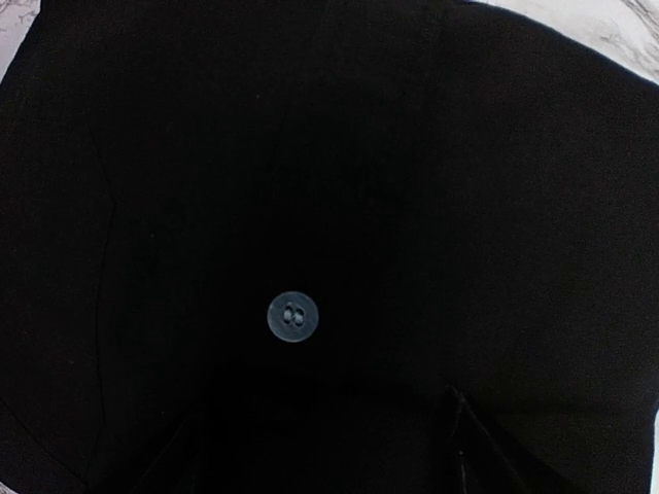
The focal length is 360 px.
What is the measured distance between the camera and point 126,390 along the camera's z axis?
91 mm

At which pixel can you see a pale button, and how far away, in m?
(292, 316), 0.094 m

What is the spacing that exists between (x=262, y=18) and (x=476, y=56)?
0.245 ft

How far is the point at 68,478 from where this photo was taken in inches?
3.45

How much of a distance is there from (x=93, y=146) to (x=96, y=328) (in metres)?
0.059

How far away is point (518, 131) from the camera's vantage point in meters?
0.101

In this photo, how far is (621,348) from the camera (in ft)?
0.308

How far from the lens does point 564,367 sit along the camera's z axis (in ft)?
0.307

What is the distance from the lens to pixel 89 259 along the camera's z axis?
0.095 m

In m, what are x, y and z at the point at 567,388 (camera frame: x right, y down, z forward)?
(0.083, 0.049, 0.093)

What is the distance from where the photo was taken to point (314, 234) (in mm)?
97

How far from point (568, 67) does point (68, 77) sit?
7.62 inches

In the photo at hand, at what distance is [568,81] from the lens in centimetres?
10.3

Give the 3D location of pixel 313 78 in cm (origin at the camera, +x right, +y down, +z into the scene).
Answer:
(-0.2, -5.1, 10.1)
